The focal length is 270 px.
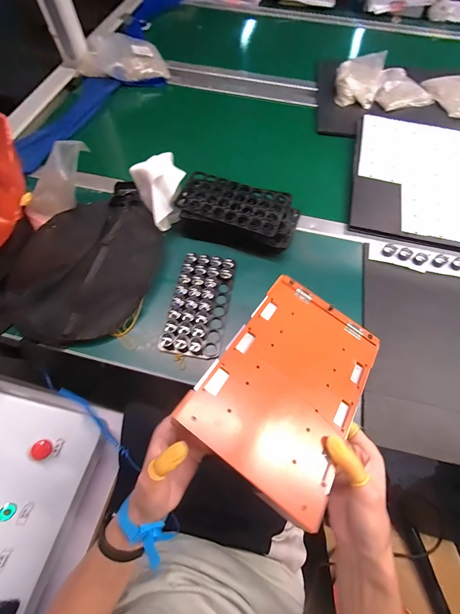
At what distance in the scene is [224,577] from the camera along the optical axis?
1.318ft

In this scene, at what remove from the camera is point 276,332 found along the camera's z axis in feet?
1.134

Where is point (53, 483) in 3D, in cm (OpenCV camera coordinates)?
(-29.3, 29.2, 45.1)

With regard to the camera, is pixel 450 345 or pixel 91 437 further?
pixel 450 345

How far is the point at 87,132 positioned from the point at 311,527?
941 millimetres

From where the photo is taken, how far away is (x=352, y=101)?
0.720m

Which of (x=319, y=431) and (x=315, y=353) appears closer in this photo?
(x=319, y=431)

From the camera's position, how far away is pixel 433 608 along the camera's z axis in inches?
27.26

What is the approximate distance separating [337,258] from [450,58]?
3.851ft

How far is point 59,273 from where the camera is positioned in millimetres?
467

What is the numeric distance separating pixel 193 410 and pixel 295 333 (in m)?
0.162

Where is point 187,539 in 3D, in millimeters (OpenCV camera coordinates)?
(-69, 378, 442)

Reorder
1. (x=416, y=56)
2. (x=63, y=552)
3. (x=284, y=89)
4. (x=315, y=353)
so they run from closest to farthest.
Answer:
(x=315, y=353) → (x=63, y=552) → (x=284, y=89) → (x=416, y=56)

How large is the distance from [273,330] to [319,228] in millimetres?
321

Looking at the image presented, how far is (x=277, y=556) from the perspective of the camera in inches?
16.51

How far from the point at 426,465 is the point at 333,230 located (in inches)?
29.91

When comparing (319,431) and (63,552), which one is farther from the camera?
(63,552)

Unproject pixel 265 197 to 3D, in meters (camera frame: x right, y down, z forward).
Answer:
(0.066, -0.203, 0.505)

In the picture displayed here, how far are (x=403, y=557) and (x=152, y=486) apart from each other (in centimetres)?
88.6

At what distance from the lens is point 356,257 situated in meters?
0.535

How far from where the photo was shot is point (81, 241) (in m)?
0.490

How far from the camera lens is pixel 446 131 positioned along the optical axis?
2.114ft

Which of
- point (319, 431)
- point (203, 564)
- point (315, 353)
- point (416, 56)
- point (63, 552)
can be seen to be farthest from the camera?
point (416, 56)
